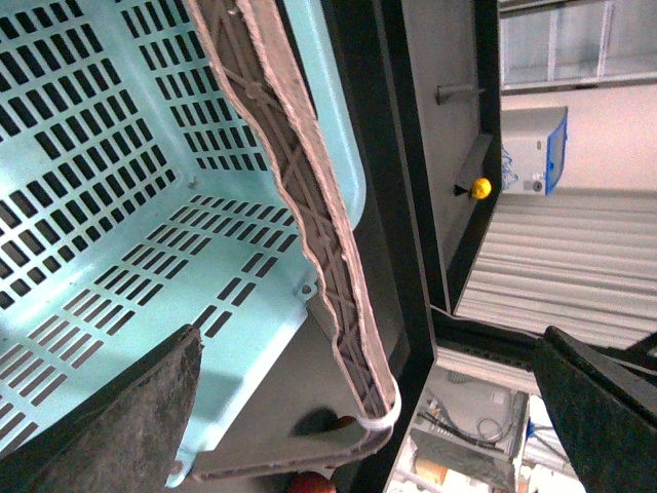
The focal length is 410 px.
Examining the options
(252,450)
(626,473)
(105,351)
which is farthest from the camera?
(105,351)

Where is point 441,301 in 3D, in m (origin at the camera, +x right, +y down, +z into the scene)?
(0.305, 0.135, 1.100)

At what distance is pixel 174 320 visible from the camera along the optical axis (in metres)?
0.30

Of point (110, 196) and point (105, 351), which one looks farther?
point (110, 196)

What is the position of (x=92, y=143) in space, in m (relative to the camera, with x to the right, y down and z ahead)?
(-0.202, -0.092, 0.348)

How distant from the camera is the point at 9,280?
1.010ft

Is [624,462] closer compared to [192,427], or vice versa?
[624,462]

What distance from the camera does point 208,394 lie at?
0.24 metres

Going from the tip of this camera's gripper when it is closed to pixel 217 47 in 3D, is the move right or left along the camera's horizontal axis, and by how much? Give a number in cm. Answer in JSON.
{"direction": "left", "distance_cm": 3.4}

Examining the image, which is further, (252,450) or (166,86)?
(166,86)

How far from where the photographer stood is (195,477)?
216 millimetres

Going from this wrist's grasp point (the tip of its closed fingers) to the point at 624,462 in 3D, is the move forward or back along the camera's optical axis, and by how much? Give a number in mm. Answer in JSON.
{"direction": "back", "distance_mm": 28}

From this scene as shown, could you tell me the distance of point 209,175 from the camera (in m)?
0.43

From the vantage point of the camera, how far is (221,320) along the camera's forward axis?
29.1cm

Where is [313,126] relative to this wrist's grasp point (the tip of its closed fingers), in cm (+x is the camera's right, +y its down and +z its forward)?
(-1.3, -5.3, 0.3)

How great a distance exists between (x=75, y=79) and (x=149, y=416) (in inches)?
13.80

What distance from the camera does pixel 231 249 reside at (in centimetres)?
35.7

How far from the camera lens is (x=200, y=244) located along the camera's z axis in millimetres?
370

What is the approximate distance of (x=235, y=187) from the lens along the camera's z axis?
41.9 centimetres

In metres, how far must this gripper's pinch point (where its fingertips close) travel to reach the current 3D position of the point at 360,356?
0.05

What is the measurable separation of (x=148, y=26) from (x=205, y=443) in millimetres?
333

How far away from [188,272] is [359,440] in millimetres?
210

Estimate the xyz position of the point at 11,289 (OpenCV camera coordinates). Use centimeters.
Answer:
(-24.2, 2.9, 31.0)

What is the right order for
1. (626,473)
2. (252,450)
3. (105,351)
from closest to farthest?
(626,473) < (252,450) < (105,351)

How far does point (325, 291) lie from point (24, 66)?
31.7 centimetres

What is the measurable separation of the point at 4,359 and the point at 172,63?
273 millimetres

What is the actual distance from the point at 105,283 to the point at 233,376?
0.17 meters
